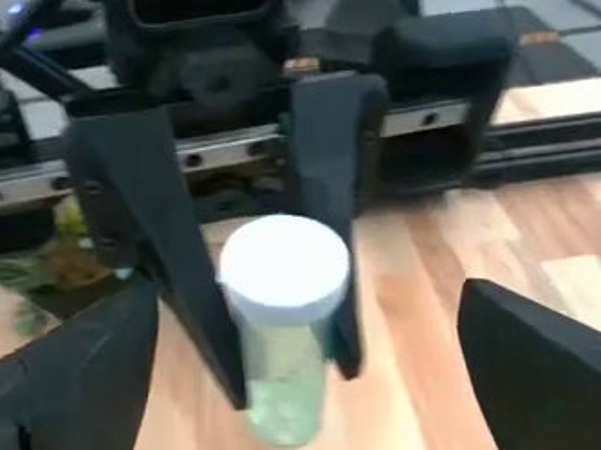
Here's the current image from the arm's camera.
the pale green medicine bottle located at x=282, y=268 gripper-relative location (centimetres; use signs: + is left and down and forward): 1, 0, 1
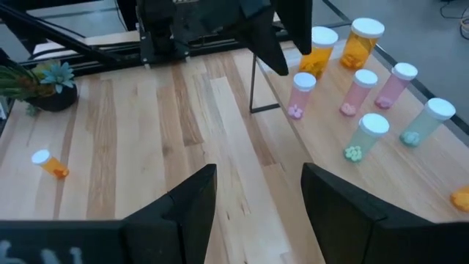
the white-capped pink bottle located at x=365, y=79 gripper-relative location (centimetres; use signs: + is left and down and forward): -14, -2, 19
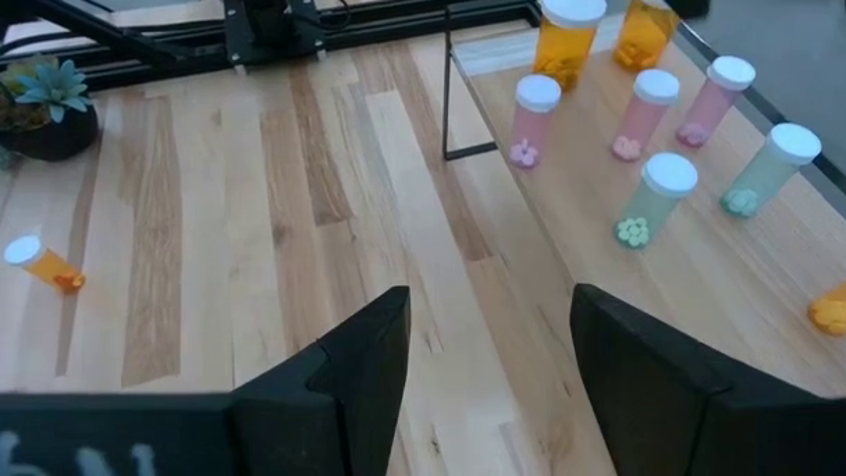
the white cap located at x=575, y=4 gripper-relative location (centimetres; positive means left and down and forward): -8, -9, 26
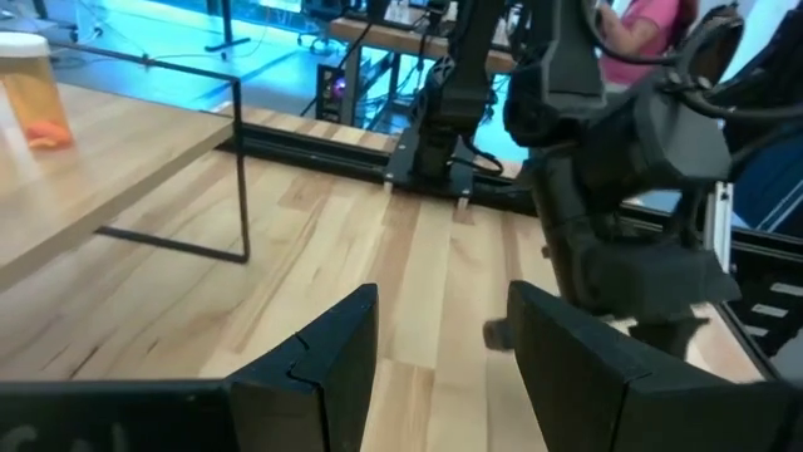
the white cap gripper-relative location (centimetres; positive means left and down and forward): 22, -7, 14
